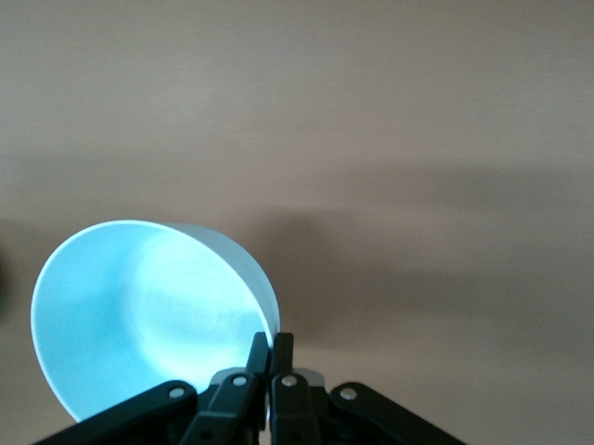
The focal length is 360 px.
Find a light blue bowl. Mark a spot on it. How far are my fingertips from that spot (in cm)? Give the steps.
Where the fingertips would meet: pixel (275, 354), depth ≈ 16.4 cm
Light blue bowl: pixel (143, 305), depth ≈ 19.3 cm
Ahead = object depth - fingertip depth = 19.3 - 16.4 = 2.9 cm
Right of the fingertips ≈ -7.4 cm
Down from the fingertips ≈ -1.6 cm
Straight-line distance = √(ahead² + right² + down²) = √(2.9² + (-7.4)² + (-1.6)²) = 8.1 cm
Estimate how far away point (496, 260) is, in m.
0.267
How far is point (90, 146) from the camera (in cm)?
29.1
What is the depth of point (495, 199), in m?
0.258
